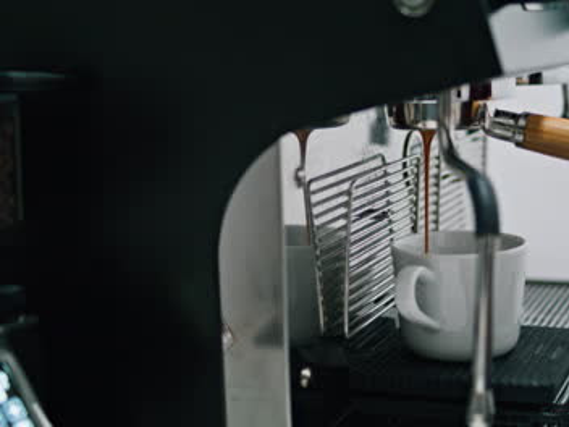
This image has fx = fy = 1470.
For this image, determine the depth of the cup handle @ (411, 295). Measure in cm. 93.1cm
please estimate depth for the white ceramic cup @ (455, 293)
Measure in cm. 93.8cm
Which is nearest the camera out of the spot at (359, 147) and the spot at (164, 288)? the spot at (164, 288)
